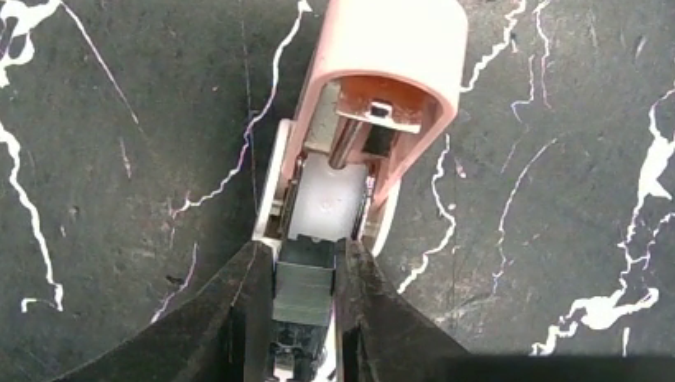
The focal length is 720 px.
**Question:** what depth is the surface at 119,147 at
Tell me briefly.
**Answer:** 16.8 cm from the camera.

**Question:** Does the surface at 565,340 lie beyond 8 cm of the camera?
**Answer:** yes

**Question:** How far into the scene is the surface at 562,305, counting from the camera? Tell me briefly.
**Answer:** The depth is 18.3 cm.

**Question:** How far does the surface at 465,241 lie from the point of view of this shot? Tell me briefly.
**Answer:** 17.7 cm.

